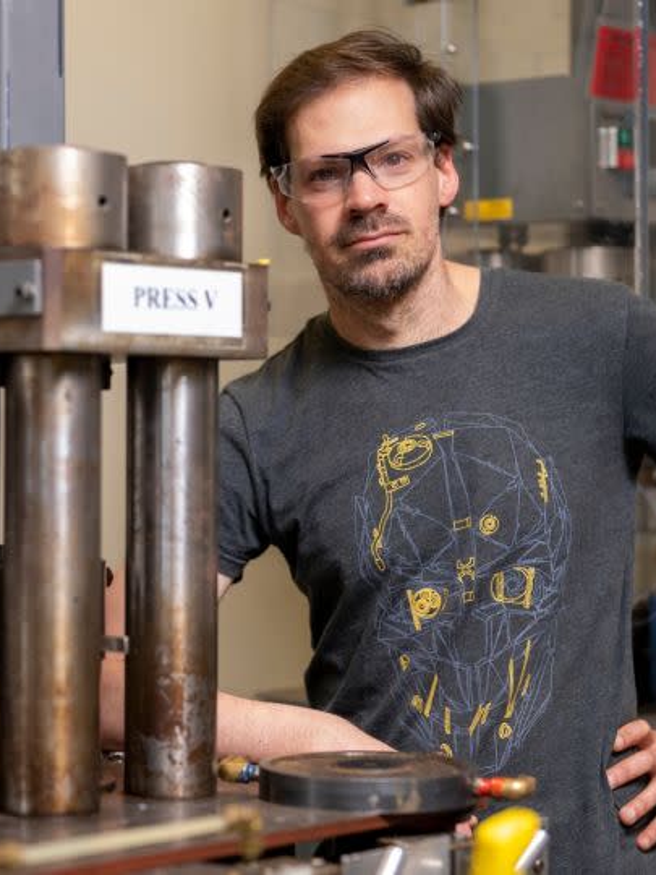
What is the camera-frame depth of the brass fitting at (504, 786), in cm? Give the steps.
Edge pixels: (473, 789), (535, 787)
Real size parallel to the image plane ~ 4.4 cm
Size in the image = sqrt((535 - 473)**2 + (789 - 787)**2) = 62 px
Focal length ~ 1820 px
Depth = focal length * real size / size in the image = 1820 * 4.4 / 62 = 129.2 cm
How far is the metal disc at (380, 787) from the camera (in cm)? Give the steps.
Edge pixels: (257, 782), (474, 782)
Real size parallel to the image plane ~ 14.4 cm
Size in the image = 474 - 257 = 217 px
Depth = focal length * real size / size in the image = 1820 * 14.4 / 217 = 120.8 cm
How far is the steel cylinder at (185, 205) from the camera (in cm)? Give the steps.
Edge pixels: (128, 210), (242, 210)
Real size parallel to the image plane ~ 7.8 cm
Size in the image = 242 - 128 = 114 px
Depth = focal length * real size / size in the image = 1820 * 7.8 / 114 = 124.5 cm
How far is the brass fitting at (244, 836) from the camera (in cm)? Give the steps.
Edge pixels: (236, 805), (255, 860)
Real size parallel to the image plane ~ 3.5 cm
Size in the image = sqrt((255 - 236)**2 + (860 - 805)**2) = 58 px
Depth = focal length * real size / size in the image = 1820 * 3.5 / 58 = 109.8 cm
